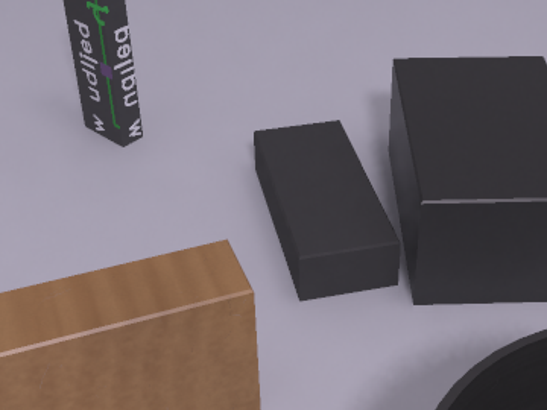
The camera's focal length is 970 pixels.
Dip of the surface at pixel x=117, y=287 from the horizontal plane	0 degrees
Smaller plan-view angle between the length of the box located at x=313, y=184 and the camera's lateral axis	78 degrees
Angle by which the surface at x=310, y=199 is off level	0 degrees
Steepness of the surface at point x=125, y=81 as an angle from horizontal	90 degrees
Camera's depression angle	37 degrees
